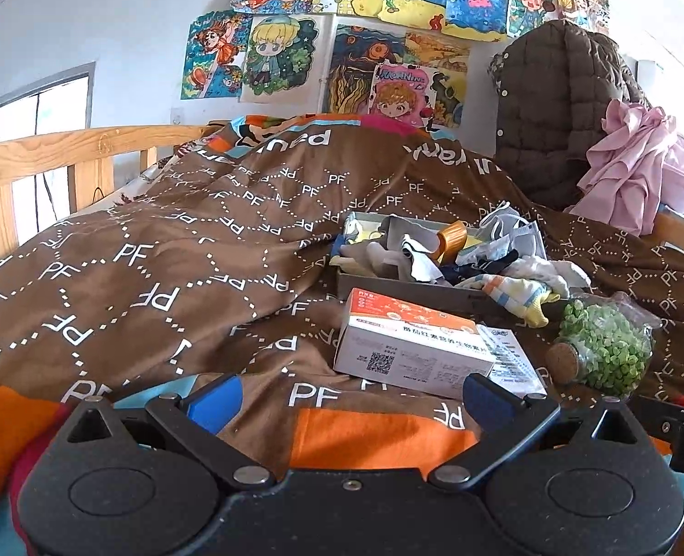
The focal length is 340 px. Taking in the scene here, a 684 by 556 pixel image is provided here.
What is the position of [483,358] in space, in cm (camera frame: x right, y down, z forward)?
(11.6, 6.5, 25.8)

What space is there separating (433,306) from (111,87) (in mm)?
1552

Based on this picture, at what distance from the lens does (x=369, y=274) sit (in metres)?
0.395

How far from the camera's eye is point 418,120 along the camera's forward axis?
1186mm

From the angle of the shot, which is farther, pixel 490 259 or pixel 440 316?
pixel 490 259

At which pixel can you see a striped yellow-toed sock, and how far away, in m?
(519,297), 0.350 m

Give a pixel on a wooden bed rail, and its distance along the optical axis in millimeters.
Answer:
[74,161], 398 millimeters

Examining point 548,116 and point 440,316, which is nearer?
point 440,316

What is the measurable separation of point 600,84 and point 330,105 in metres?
0.928

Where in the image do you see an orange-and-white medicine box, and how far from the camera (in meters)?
(412, 344), 0.258 meters

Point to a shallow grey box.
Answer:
(394, 287)

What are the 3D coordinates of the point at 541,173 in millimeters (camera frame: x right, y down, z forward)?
(566, -306, 829)

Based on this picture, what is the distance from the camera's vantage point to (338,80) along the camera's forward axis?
1.126 meters

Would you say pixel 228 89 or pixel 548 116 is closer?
pixel 548 116

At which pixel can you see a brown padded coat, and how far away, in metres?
(558, 111), 0.763 metres

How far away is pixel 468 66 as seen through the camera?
109.8 cm

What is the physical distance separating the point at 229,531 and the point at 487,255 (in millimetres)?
429

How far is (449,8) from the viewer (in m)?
0.990

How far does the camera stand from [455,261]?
0.436 m

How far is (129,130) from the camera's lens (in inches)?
21.44

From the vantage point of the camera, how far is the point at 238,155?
0.880 meters

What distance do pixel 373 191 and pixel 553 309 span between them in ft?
1.436
